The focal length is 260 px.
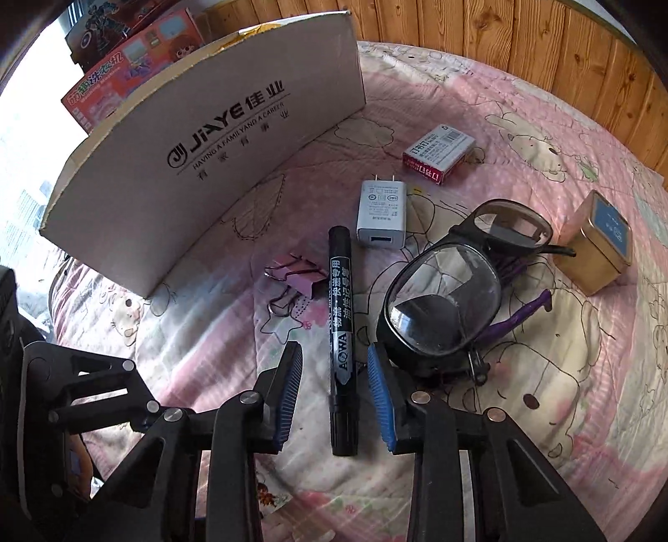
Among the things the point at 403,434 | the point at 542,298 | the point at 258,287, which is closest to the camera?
the point at 403,434

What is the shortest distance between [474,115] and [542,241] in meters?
0.18

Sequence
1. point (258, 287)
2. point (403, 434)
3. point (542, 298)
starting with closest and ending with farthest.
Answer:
point (403, 434) < point (542, 298) < point (258, 287)

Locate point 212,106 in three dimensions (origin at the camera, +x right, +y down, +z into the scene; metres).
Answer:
(-0.080, -0.113, 0.124)

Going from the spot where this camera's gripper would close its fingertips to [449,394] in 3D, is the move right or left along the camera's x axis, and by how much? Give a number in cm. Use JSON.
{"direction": "right", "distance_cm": 5.8}

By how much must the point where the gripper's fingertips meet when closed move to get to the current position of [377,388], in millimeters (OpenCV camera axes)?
(16, 6, -38)

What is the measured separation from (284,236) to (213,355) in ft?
0.30

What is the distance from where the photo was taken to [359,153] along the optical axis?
0.20m

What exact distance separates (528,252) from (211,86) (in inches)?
8.71

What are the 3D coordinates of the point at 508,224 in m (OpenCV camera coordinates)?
(0.109, -0.034, 0.130)

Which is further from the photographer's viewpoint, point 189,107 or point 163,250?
point 163,250

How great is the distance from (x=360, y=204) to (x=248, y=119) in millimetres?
106

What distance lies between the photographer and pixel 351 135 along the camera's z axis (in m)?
0.21

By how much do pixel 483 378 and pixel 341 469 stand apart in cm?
8.4

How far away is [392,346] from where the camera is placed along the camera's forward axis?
108 millimetres

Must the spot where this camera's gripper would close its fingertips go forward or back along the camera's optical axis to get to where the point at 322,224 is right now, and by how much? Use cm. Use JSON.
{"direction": "forward", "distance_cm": 4.1}

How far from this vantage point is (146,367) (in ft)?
0.48

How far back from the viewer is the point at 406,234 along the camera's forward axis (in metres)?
0.16

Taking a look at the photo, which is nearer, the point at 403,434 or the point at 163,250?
the point at 403,434

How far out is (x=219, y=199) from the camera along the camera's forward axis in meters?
0.18

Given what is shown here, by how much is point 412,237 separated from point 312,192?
0.270 feet

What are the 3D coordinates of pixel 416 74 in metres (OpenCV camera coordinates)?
(0.116, -0.292, 0.259)

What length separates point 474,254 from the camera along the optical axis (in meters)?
0.11

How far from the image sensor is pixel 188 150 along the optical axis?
133mm

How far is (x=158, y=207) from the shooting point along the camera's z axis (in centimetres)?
14.0

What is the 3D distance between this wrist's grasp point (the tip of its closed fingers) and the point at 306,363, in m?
0.02

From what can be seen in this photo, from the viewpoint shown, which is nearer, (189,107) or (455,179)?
(189,107)
